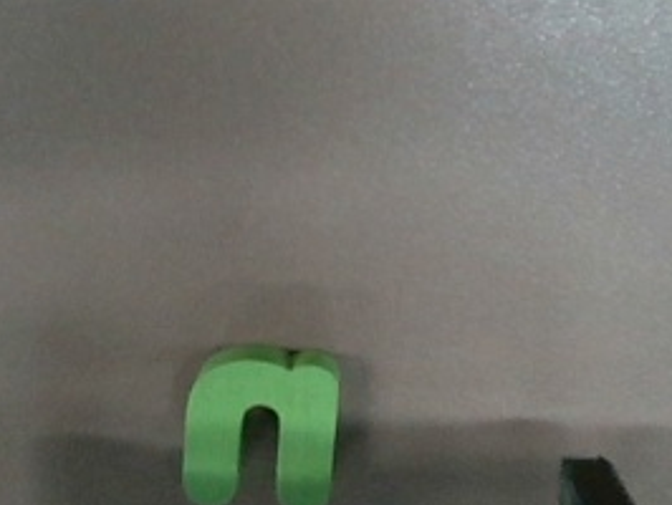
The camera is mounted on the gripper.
Seen from the camera, the surface at [304, 261] lies at a depth of 6.1 inches.
Looking through the camera, the surface at [531, 130] is about 5.9 inches away.
The scene depth at the surface at [271, 422] is 6.4 inches.
The distance between the lens and the surface at [415, 198] is 6.0 inches.
From the lens, the surface at [339, 66] is about 5.8 inches away.
From where the picture was taken, the surface at [541, 349] is about 6.3 inches away.
